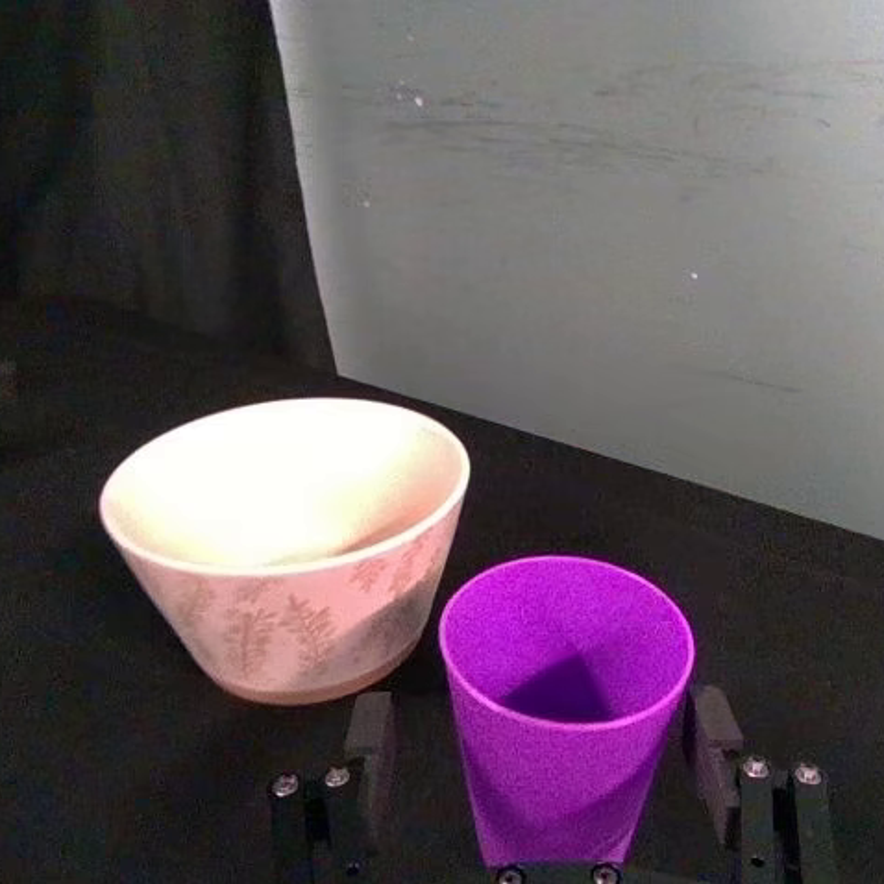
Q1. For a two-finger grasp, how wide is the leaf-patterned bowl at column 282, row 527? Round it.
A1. Approximately 13 cm.

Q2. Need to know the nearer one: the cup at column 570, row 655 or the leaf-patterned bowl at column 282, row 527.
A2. The cup.

